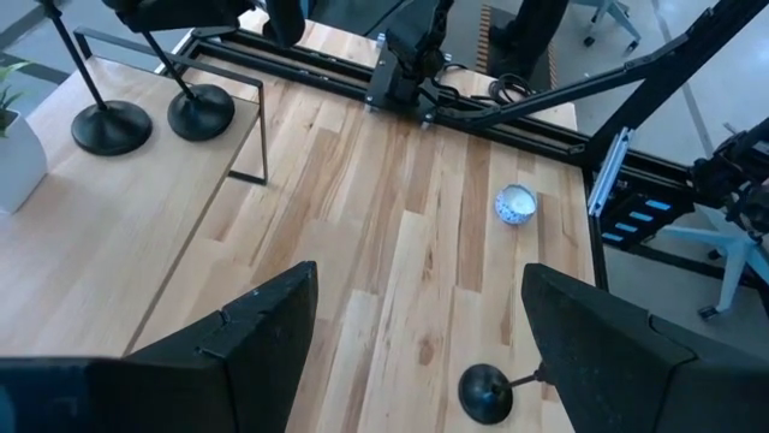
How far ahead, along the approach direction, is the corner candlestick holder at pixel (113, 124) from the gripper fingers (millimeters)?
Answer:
288 mm
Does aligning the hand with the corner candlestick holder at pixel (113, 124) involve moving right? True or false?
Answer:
false
